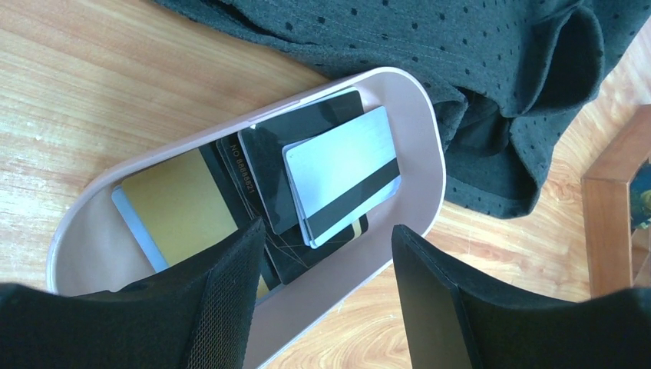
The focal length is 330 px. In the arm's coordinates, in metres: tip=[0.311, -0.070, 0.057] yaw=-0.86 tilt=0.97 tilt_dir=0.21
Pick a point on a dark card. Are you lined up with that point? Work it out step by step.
Dark card: pixel (292, 127)
Spot straight below the gripper: (298, 220)
Offset right in the image ≈ -0.006 m
Offset up in the image ≈ 0.047 m
Image right, in the arm's axes = (cos(yaw), sin(yaw)) = (cos(-0.86), sin(-0.86)) = (0.652, -0.758)
Image up, in the arm's axes = (-sin(yaw), cos(yaw)) = (0.758, 0.652)
Move = offset right × image right + offset up × image up = -0.006 × (0.652, -0.758) + 0.047 × (0.758, 0.652) = (0.032, 0.035) m
New position = tip + move = (0.311, -0.070) + (0.032, 0.035) = (0.343, -0.035) m
Length of the move = √(0.032² + 0.035²) = 0.047 m
Lined up (within 0.02 m)? 0.047 ≥ 0.02, so no
